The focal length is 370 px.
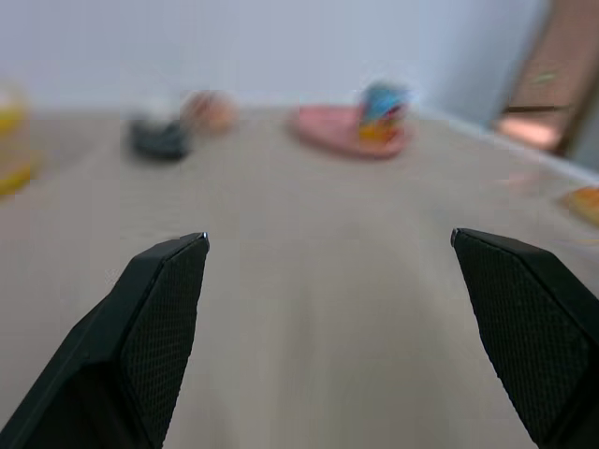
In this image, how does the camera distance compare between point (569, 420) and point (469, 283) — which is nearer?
point (569, 420)

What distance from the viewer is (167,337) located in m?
0.072

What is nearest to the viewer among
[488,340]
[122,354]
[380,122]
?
[122,354]

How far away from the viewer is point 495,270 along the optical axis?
8.3cm

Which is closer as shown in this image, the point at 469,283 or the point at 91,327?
the point at 91,327

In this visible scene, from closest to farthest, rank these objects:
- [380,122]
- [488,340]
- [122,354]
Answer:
[122,354], [488,340], [380,122]

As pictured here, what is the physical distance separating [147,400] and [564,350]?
2.84 inches

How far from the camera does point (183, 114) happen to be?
50.8 cm

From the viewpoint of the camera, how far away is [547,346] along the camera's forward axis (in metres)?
0.065

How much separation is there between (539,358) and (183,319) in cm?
7.1

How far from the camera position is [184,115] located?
50.9 cm

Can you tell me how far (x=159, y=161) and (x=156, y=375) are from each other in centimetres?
39.4

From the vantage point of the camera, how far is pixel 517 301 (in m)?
0.074

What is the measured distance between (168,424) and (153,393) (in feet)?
0.036

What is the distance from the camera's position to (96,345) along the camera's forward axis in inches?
2.27

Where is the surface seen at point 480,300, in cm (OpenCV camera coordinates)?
(4.4, 1.8, 9.0)

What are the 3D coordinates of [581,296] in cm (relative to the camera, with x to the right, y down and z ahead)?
(5.0, 1.3, 6.4)

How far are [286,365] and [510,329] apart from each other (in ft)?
0.509

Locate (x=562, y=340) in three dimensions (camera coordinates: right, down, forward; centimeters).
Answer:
(4.5, 1.9, 6.2)

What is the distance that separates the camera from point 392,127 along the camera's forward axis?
0.540 metres

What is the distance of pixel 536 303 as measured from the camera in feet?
0.224
